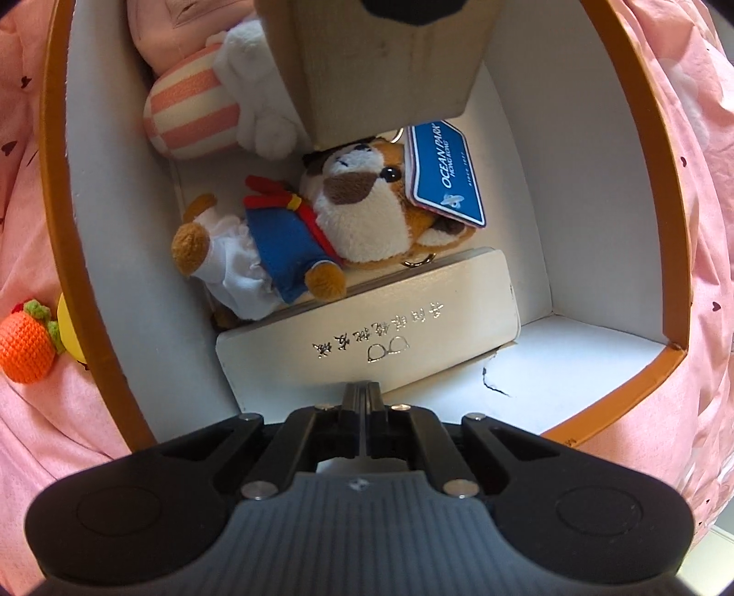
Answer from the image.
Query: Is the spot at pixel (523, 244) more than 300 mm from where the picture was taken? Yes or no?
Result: No.
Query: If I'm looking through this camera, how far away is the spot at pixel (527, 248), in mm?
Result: Roughly 187 mm.
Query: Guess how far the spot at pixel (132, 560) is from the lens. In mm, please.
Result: Maybe 32 mm.
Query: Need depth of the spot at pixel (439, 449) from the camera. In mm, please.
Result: The spot at pixel (439, 449) sits about 73 mm away.
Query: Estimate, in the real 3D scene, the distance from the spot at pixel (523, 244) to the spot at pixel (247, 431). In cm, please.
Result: About 17.9 cm.
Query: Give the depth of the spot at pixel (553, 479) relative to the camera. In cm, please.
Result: 5.5 cm.
